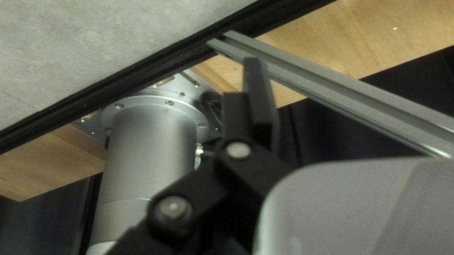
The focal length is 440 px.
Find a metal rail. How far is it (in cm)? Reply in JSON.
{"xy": [340, 92], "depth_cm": 26.6}
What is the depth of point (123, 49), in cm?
41.3
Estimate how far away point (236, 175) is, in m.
0.100
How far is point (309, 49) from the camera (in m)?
0.396
